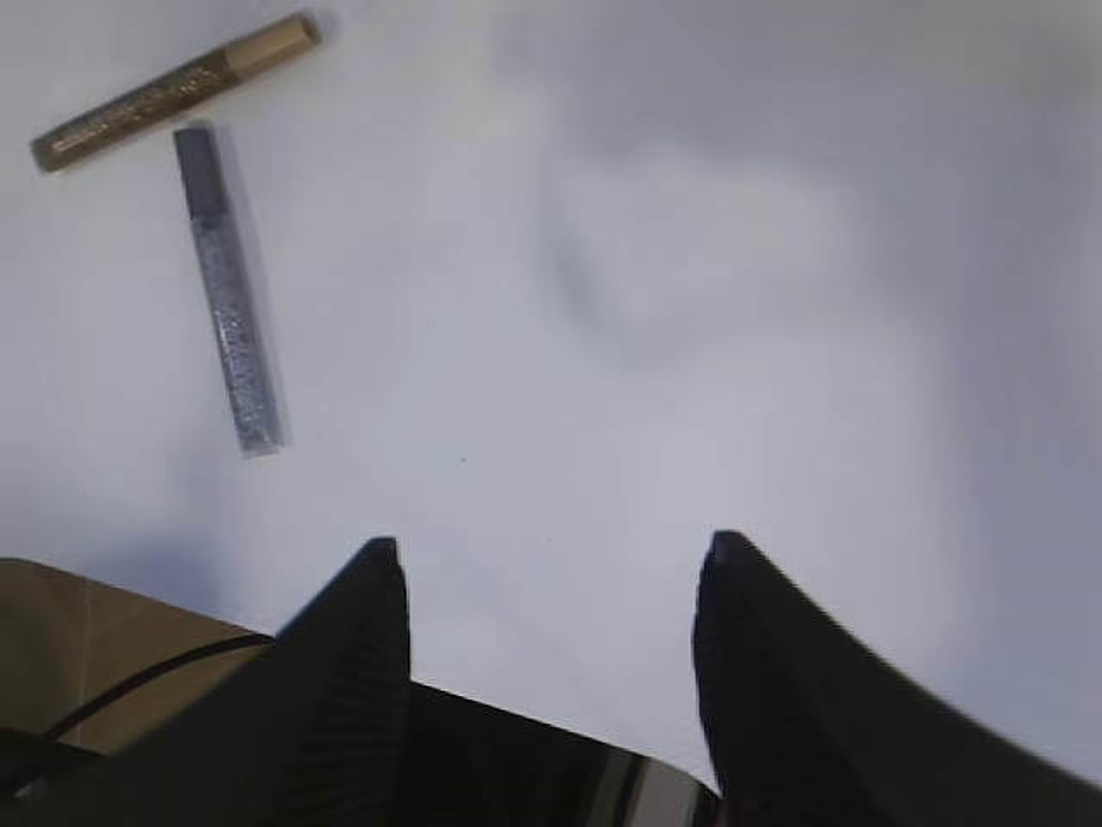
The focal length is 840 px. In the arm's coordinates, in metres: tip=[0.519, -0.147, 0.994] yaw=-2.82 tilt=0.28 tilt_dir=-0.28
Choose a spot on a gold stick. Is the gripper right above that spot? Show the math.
Gold stick: at (174, 93)
Where the gripper would land: (664, 310)
Error right in the picture ~ -0.189 m
Error up in the picture ~ 0.076 m
Picture right, in the arm's axes = (cos(yaw), sin(yaw)) = (cos(-2.82), sin(-2.82)) = (-0.949, -0.316)
Picture up, in the arm's axes = (-sin(yaw), cos(yaw)) = (0.316, -0.949)
Move = error right * picture right + error up * picture up = -0.189 * (-0.949, -0.316) + 0.076 * (0.316, -0.949) = (0.203, -0.012) m
Target = tip + move = (0.519, -0.147) + (0.203, -0.012) = (0.722, -0.159) m
Length of the move = sqrt(0.203**2 + (-0.012)**2) = 0.203 m
Lined up (within 0.02 m)? 0.203 >= 0.02, so no
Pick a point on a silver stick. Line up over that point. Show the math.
Silver stick: at (231, 293)
Where the gripper would land: (664, 310)
Error right in the picture ~ -0.170 m
Error up in the picture ~ 0.001 m
Picture right, in the arm's axes = (cos(yaw), sin(yaw)) = (cos(-2.82), sin(-2.82)) = (-0.949, -0.316)
Picture up, in the arm's axes = (-sin(yaw), cos(yaw)) = (0.316, -0.949)
Move = error right * picture right + error up * picture up = -0.170 * (-0.949, -0.316) + 0.001 * (0.316, -0.949) = (0.162, 0.053) m
Target = tip + move = (0.519, -0.147) + (0.162, 0.053) = (0.681, -0.094) m
Length of the move = sqrt(0.162**2 + 0.053**2) = 0.170 m
Lined up before moving (within 0.02 m)? 0.170 >= 0.02, so no
